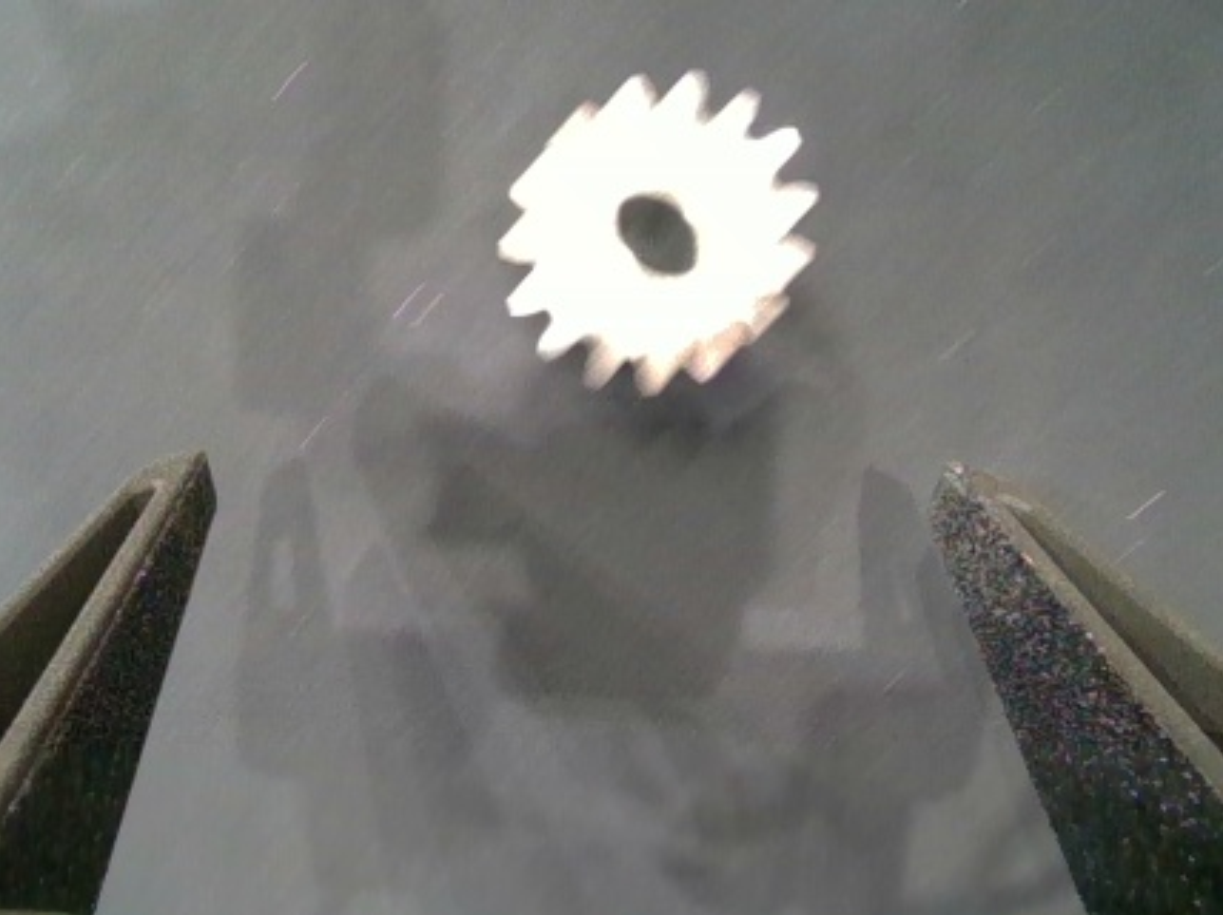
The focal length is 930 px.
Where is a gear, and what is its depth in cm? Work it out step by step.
Pixel: (657, 203)
Opposite edges: (544, 356), (748, 137)
Apparent size = √((748 - 544)² + (356 - 137)²) = 299 px
Real size ≈ 4.4 cm
Distance from the camera = focal length · real size / apparent size = 930 · 4.4 / 299 = 13.7 cm
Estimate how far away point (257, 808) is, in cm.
17.6
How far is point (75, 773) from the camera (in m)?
0.08
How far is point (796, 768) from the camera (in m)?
0.17
